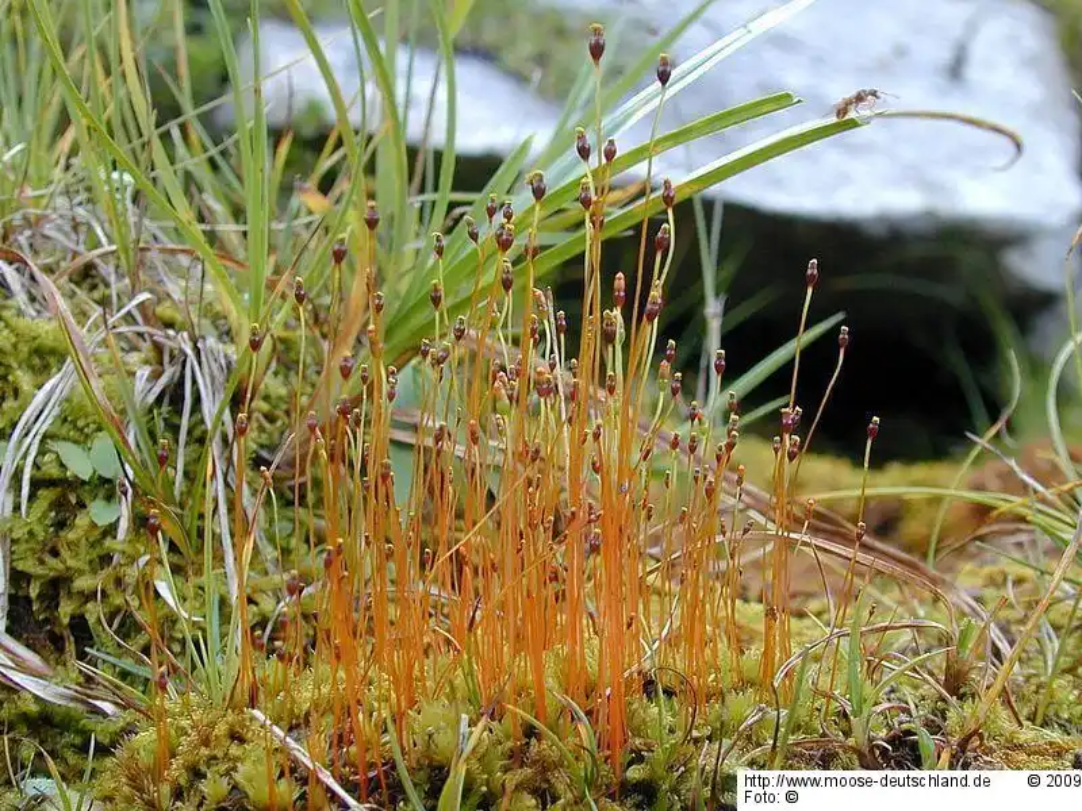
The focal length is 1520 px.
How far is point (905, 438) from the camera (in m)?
0.383
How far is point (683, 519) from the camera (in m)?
0.218
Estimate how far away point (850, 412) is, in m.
0.389
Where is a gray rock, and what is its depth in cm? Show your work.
Location: (414, 77)
Edge pixels: (238, 58), (555, 123)
Size in the image = sqrt((555 - 238)^2 + (123 - 58)^2) = 324 px
Real size: about 8.0 cm
Distance from the camera = focal length * real size / size in the image = 1520 * 8.0 / 324 = 37.5 cm
